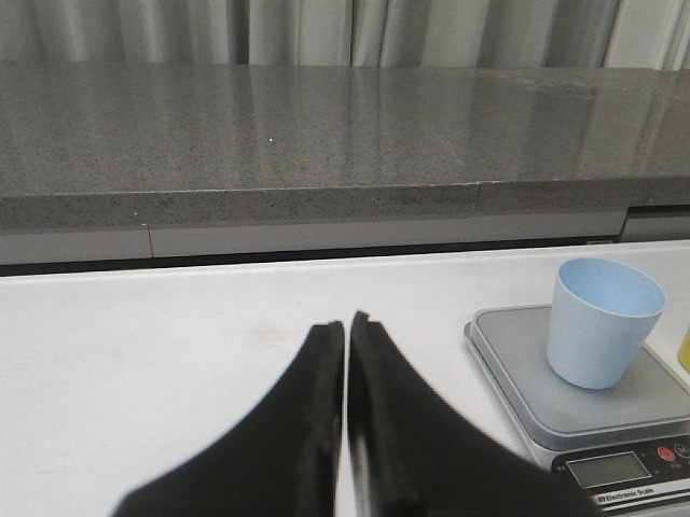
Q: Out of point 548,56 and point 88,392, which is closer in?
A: point 88,392
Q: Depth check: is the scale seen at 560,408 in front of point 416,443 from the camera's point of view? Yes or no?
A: No.
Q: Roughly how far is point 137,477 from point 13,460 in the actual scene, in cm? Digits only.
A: 9.3
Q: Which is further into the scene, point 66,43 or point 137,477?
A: point 66,43
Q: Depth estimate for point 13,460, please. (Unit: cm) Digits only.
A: 38.2
